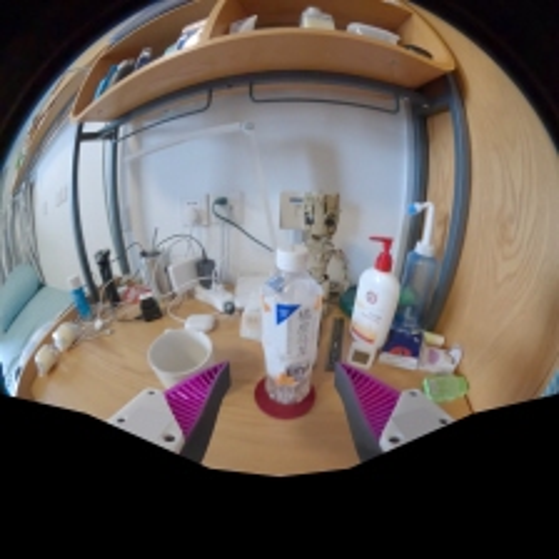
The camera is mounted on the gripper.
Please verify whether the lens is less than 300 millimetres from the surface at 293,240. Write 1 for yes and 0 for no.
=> 0
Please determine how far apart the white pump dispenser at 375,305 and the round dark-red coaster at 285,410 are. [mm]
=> 208 millimetres
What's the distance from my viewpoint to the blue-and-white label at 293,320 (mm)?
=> 191 millimetres
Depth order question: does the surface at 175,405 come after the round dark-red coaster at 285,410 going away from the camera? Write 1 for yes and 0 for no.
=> 0
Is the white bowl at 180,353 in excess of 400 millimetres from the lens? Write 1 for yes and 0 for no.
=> 0
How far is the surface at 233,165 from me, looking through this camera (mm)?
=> 468 millimetres
